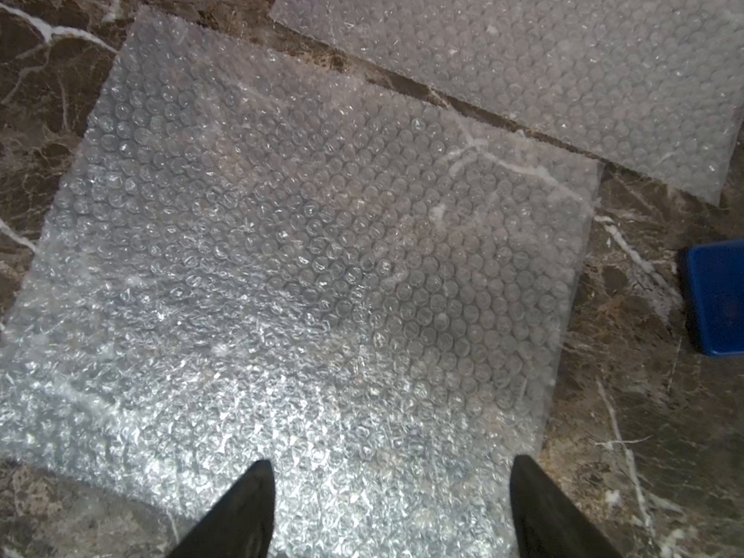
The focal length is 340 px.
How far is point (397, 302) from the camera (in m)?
0.201
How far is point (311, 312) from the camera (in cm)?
19.9
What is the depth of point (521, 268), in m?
0.206
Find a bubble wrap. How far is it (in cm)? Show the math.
Pixel: (300, 279)
Endpoints: (45, 224), (550, 391)
Span in the image = sqrt((550 - 45)^2 + (391 - 224)^2) = 532 px
Real span: about 31.0 cm
Depth = focal length * real span / span in the image = 340 * 31.0 / 532 = 19.8 cm
